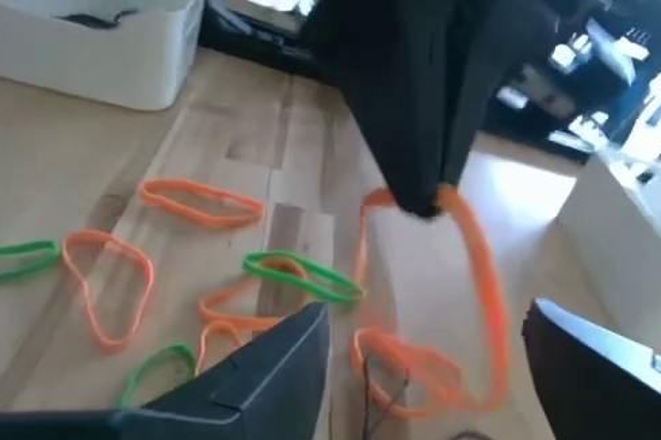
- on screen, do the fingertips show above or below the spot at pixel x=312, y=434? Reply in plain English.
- In the image, the fingertips are above the spot at pixel x=312, y=434.
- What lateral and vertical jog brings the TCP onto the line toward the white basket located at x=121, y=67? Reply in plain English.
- Move 0.202m left and 0.065m up to align with the white basket located at x=121, y=67.
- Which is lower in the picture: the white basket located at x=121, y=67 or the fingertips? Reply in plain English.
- The fingertips are lower in the picture.
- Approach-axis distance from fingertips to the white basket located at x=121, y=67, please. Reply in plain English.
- The white basket located at x=121, y=67 is 0.237m ahead.
